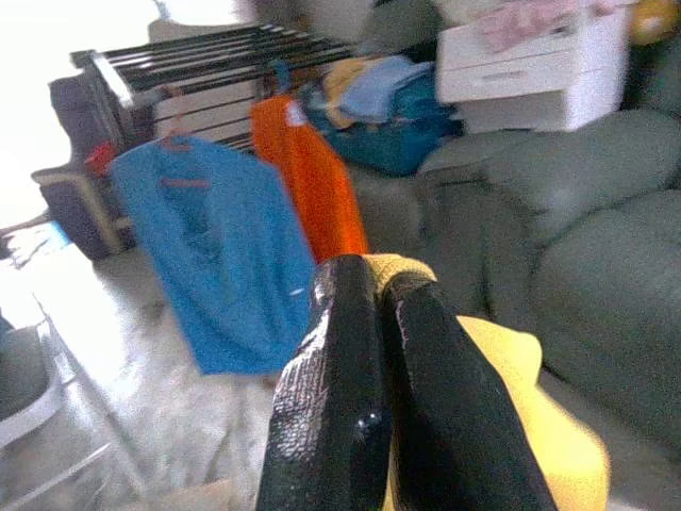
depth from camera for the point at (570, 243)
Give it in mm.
852 millimetres

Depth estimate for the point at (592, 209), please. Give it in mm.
891 millimetres

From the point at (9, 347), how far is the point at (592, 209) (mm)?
1204 millimetres

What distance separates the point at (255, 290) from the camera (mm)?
883 millimetres

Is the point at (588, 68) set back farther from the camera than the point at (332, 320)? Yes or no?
yes

